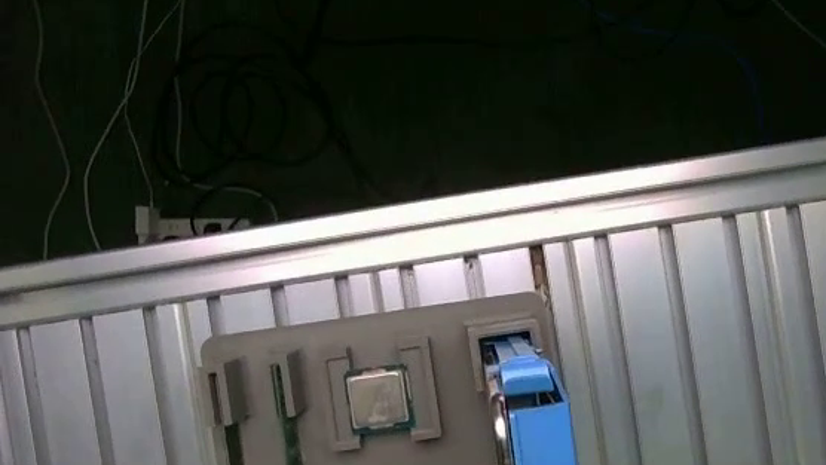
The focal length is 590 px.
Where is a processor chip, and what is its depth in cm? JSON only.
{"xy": [378, 391], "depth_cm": 33.7}
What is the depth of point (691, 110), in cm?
119.4
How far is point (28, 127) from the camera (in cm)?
121.4
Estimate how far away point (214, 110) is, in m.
1.202
